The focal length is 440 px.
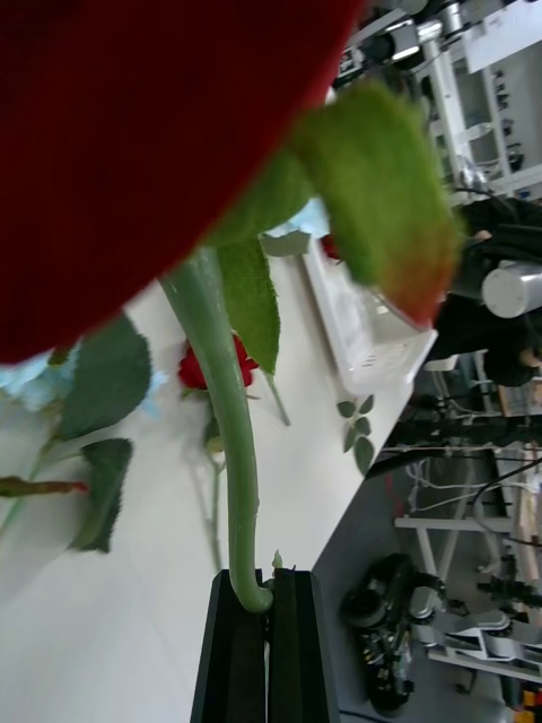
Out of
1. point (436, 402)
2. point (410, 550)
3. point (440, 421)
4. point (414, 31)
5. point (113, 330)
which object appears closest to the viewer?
point (113, 330)

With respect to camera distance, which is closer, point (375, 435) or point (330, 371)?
point (330, 371)

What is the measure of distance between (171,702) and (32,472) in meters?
0.242

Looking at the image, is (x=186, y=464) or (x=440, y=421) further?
(x=440, y=421)

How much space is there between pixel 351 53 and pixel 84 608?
6.600 feet

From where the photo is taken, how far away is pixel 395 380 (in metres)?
0.702

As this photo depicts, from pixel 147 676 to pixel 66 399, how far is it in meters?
0.266

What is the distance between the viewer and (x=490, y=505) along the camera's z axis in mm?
4111

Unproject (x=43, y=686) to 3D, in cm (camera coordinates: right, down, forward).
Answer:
(-15.4, 22.2, 30.0)

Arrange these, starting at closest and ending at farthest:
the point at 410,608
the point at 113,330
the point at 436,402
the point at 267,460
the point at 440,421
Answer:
1. the point at 113,330
2. the point at 267,460
3. the point at 440,421
4. the point at 436,402
5. the point at 410,608

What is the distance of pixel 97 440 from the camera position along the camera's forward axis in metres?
0.361

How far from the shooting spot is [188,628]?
40.8cm

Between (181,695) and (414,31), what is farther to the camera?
(414,31)

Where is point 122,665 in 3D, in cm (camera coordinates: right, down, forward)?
(-11.6, 24.3, 34.9)

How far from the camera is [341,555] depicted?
86.79 inches

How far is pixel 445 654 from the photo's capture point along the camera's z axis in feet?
9.528

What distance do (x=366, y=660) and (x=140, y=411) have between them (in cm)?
235.2

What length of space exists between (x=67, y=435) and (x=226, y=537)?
247 mm

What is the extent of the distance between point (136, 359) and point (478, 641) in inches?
95.52

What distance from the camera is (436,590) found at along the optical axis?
2343 millimetres

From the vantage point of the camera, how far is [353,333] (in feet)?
2.706

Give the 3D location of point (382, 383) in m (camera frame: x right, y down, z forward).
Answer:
(0.181, 0.035, 0.707)

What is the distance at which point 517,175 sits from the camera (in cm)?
413.2
